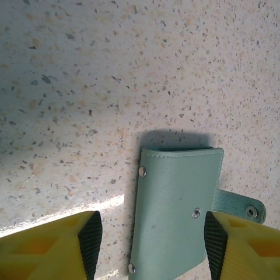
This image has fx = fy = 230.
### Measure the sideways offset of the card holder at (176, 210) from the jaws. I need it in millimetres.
17 mm to the right

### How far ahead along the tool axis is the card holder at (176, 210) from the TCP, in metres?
0.057 m

